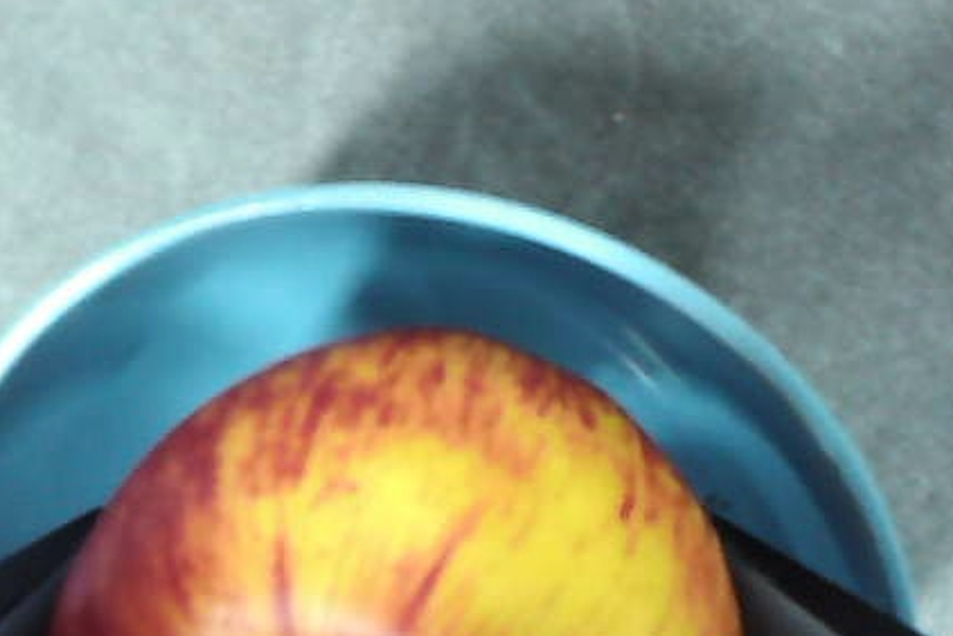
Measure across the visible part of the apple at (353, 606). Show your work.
Real size: about 6.5 cm
Edges: (57, 606), (735, 606)
Apparent size = 735 - 57 = 678 px
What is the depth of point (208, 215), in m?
0.109
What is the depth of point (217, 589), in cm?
8.5
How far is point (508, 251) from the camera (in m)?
0.146
